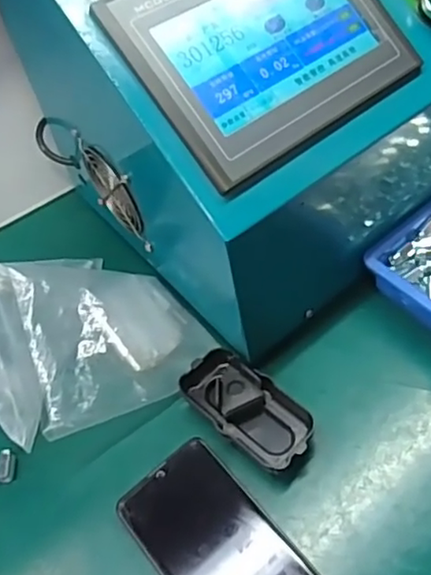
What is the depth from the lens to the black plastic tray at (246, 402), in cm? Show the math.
Opposite edges: (196, 362), (302, 455)
Actual span parallel to the image plane ≈ 11.0 cm
Span in pixels = √((302 - 196)² + (455 - 362)²) = 141 px
Focal length ≈ 610 px
Depth = focal length × actual span / span in pixels = 610 × 11.0 / 141 = 47.6 cm
